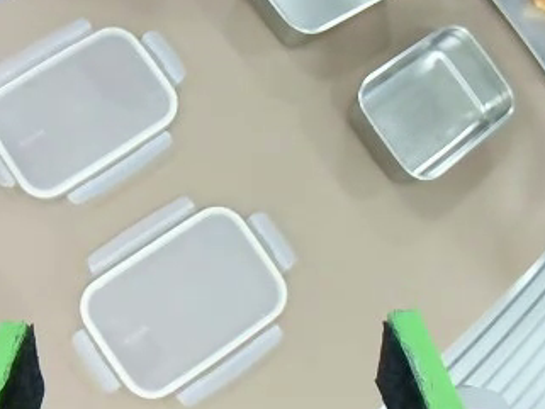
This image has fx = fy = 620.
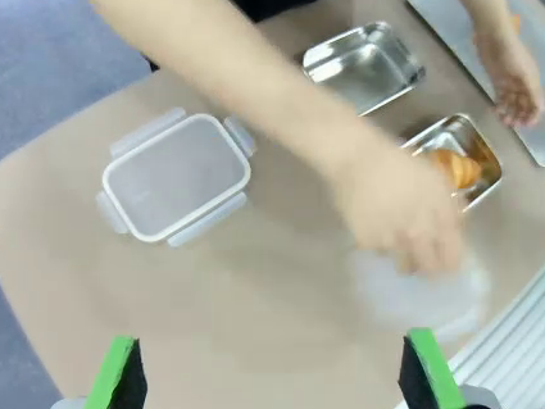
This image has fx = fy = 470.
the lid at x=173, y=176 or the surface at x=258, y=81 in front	The surface at x=258, y=81
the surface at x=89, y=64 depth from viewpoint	164.0cm
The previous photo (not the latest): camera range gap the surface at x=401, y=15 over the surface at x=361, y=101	10.1cm
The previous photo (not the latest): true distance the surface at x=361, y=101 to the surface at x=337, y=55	9.3cm
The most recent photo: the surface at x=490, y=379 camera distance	74.9cm
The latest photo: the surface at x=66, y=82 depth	160.4cm
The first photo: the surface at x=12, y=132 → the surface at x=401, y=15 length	47.9cm
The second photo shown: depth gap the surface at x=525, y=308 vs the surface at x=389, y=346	19.1cm
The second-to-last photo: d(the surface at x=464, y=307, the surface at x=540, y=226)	15.5cm
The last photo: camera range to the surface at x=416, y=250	40.9cm
